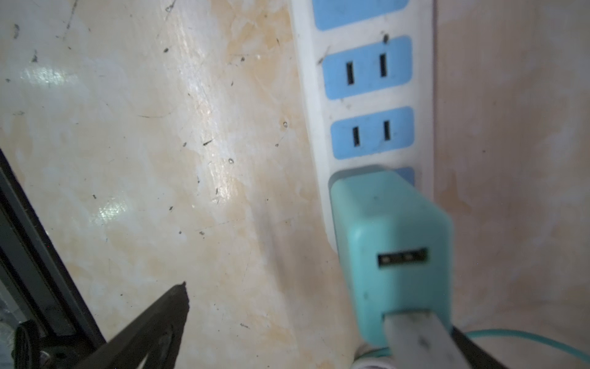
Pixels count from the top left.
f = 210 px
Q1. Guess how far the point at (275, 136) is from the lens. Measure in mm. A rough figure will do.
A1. Around 121 mm.

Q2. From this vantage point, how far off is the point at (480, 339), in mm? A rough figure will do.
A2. Around 148 mm.

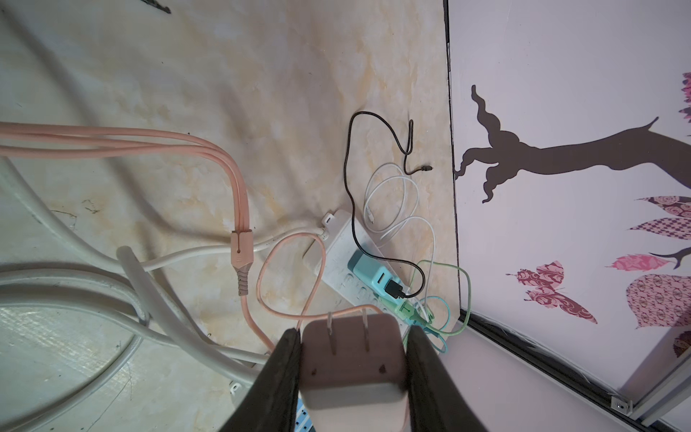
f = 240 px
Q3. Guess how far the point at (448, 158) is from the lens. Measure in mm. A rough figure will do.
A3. Around 486 mm.

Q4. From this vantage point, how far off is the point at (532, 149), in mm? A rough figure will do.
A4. Around 440 mm.

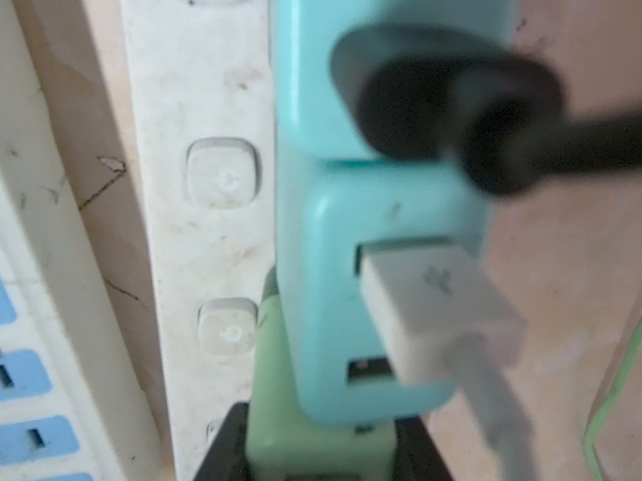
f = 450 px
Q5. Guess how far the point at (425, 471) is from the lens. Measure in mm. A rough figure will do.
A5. Around 74 mm.

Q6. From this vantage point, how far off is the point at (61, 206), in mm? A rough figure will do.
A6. Around 118 mm.

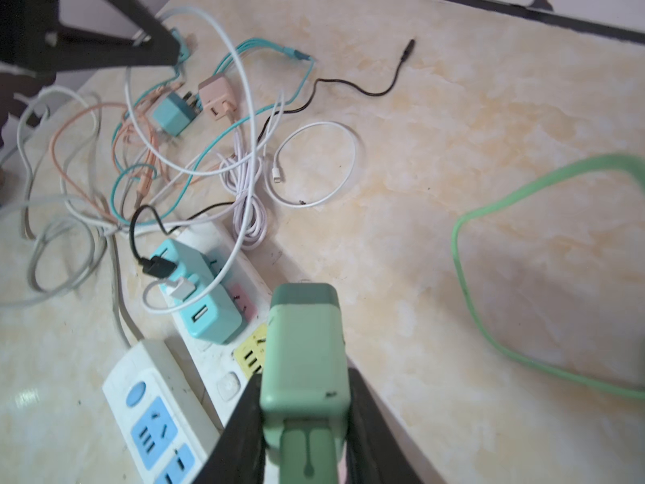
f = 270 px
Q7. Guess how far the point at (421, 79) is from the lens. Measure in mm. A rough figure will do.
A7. Around 298 mm.

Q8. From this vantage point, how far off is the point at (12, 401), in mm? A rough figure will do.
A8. Around 283 mm.

